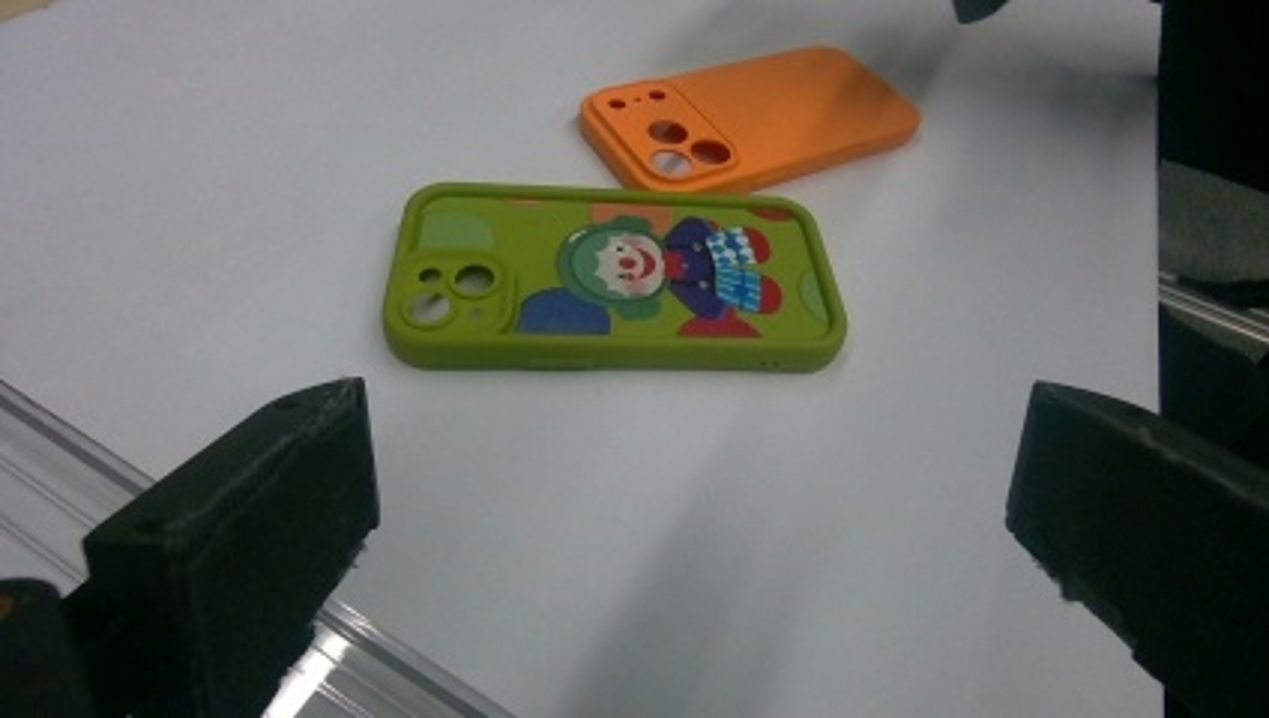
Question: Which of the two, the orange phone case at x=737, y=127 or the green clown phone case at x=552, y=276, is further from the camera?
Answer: The orange phone case

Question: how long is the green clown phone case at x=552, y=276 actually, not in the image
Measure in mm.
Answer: Approx. 145 mm

